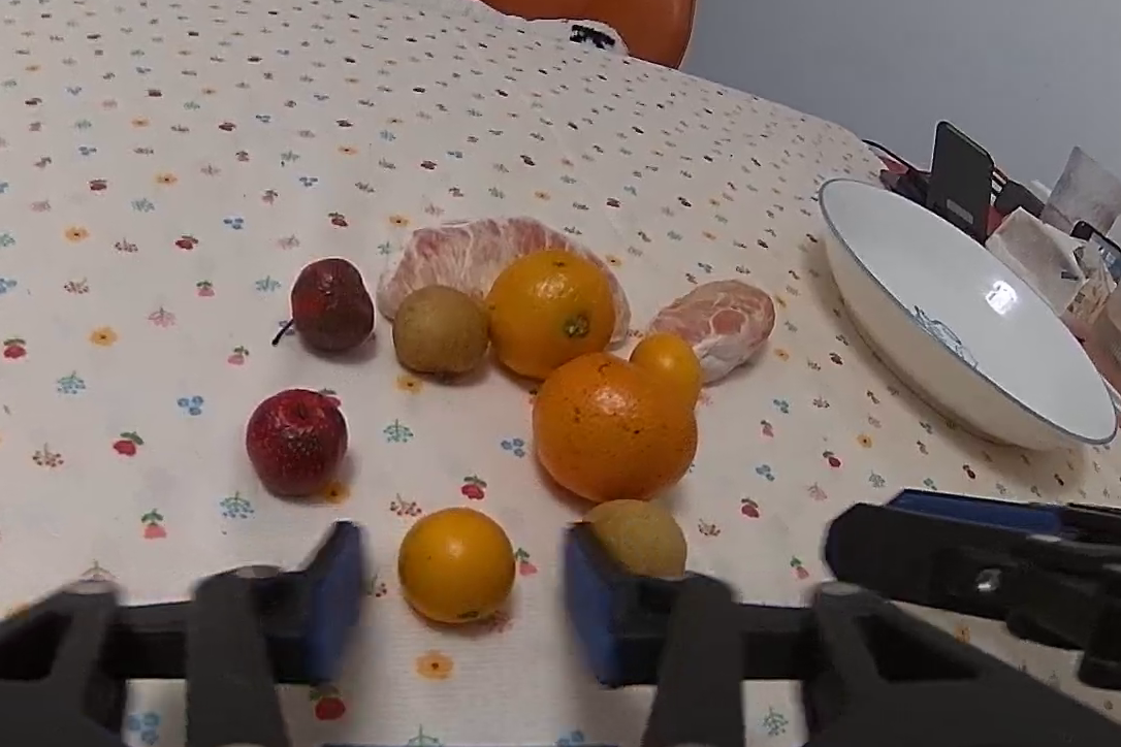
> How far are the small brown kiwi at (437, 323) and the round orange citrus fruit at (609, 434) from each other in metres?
0.060 metres.
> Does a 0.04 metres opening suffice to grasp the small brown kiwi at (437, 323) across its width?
Yep.
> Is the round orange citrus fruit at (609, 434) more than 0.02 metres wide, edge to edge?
Yep.
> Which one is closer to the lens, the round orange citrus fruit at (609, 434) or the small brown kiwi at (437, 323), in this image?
The round orange citrus fruit.
